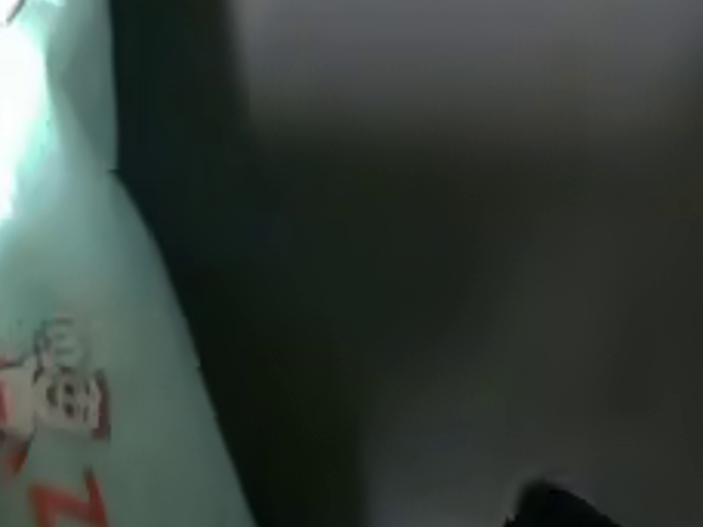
larger camera distance pixel <78, 349> or pixel <676, 383>:
pixel <676, 383>
pixel <309, 189> z distance from camera:
11.5 centimetres
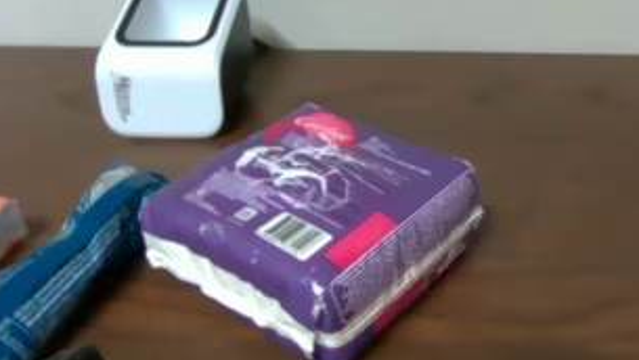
larger camera distance the scanner seen at <170, 55> or pixel <59, 289>:
the scanner seen at <170, 55>
pixel <118, 333> z distance from camera:
35.1 centimetres
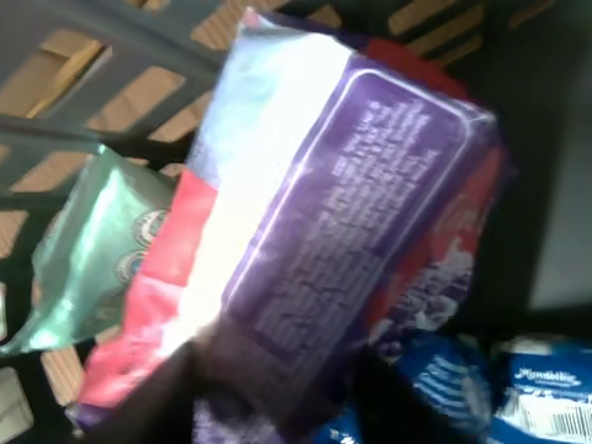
larger camera distance pixel <422, 19> or the purple packet seen at <357, 234>:
pixel <422, 19>
pixel <542, 94> z distance from camera:
16.4 centimetres
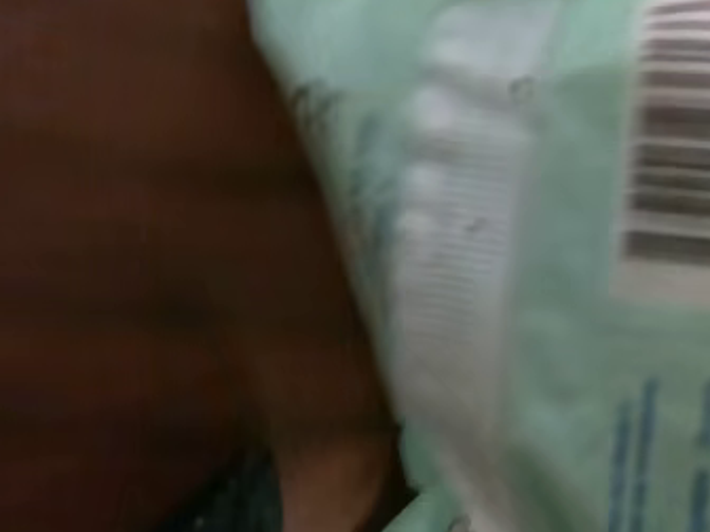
larger camera distance the green packet seen at <643, 336> or pixel <366, 378>:
pixel <366, 378>
pixel <394, 484> z distance from camera:
11.5 centimetres
